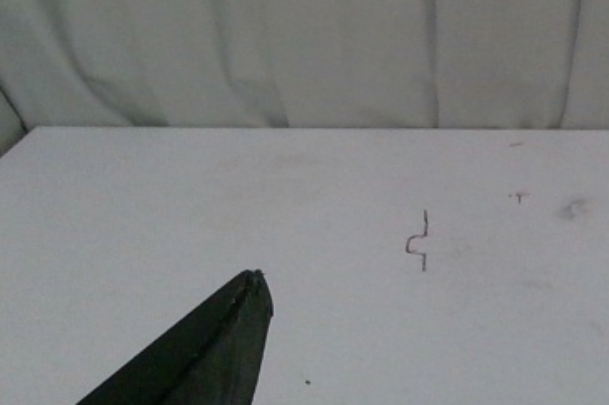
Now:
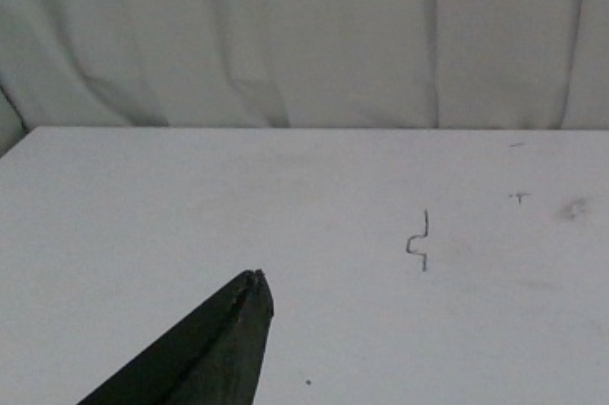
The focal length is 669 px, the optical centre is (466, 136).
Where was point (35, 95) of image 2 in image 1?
[35, 96]
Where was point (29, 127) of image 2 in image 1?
[28, 127]
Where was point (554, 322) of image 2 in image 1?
[554, 322]
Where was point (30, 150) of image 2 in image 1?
[30, 151]
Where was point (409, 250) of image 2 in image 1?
[409, 250]
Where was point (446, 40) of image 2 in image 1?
[445, 40]
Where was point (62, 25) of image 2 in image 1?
[61, 26]
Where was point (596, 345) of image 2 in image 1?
[596, 345]
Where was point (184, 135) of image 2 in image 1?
[183, 136]
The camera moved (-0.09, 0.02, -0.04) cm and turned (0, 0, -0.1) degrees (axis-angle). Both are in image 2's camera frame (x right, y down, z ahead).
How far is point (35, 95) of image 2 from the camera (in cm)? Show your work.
Same point in image 1: (35, 96)
Lens distortion: small
Without the rotation = (35, 96) rotated by (0, 0, 0.1) degrees = (35, 95)
Shift in x = 35 - 35 = 0 px, too small to triangulate
Estimated depth: about 61.4 cm
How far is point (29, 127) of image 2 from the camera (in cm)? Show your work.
Same point in image 1: (28, 127)
Lens distortion: small
Without the rotation = (28, 127) rotated by (0, 0, 0.1) degrees = (28, 126)
Shift in x = 28 - 29 = -1 px, too small to triangulate
Estimated depth: about 64.0 cm
